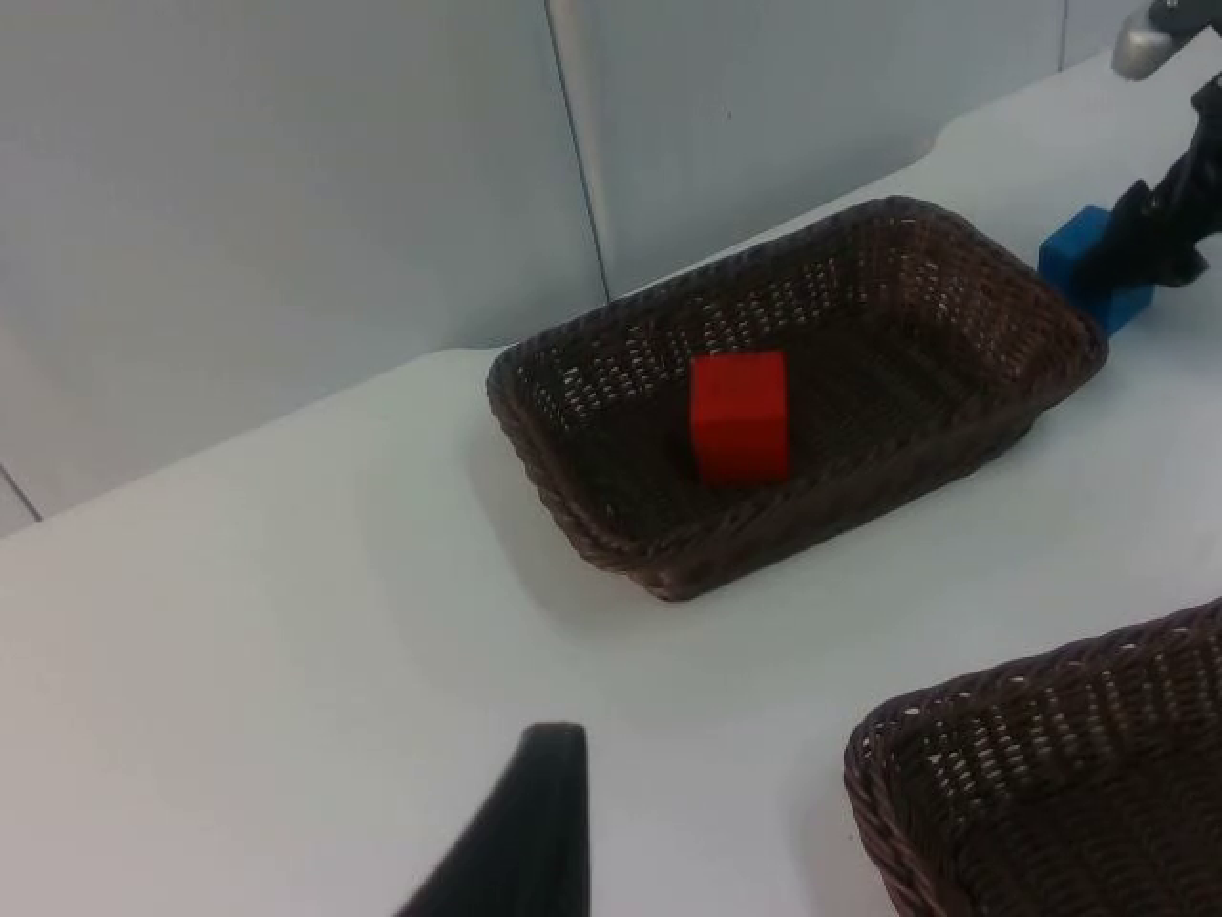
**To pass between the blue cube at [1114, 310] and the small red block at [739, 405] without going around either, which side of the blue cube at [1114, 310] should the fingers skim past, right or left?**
Left

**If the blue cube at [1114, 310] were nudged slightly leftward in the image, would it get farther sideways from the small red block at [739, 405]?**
No

